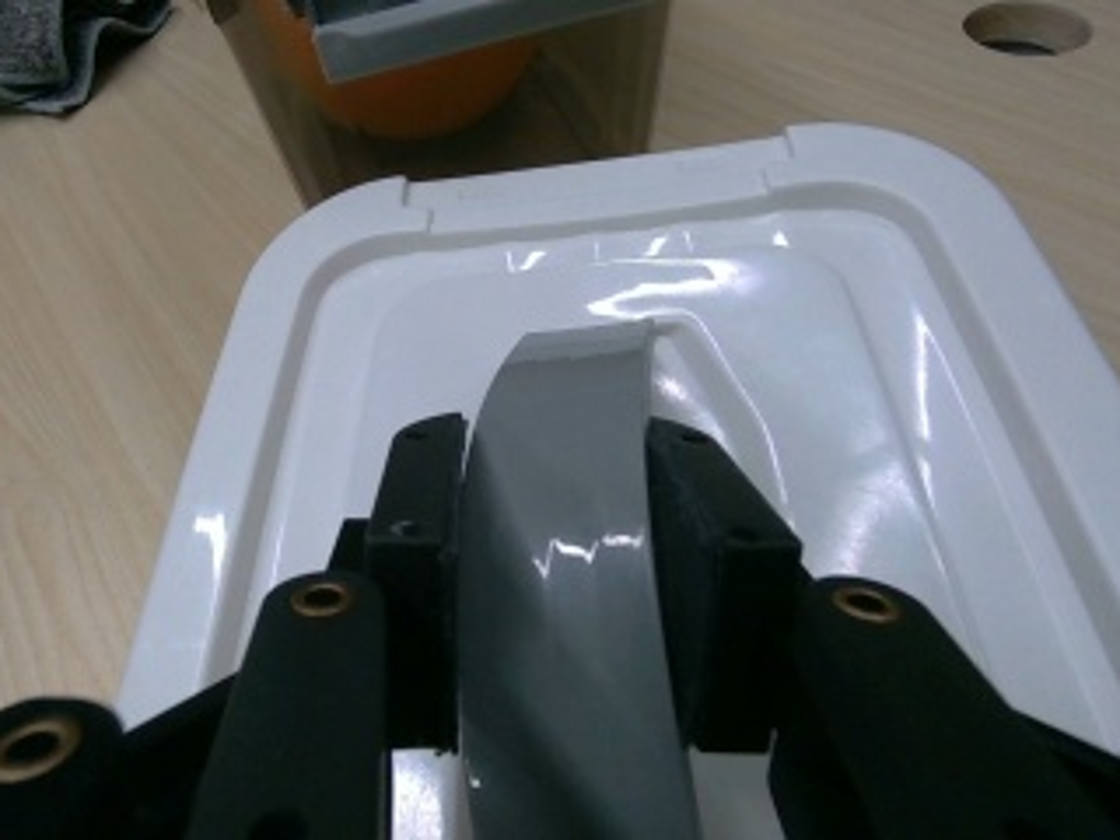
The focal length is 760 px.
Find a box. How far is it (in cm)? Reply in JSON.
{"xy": [425, 89], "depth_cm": 22.6}
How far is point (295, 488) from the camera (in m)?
0.136
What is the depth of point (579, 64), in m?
0.238
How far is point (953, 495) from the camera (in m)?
0.107
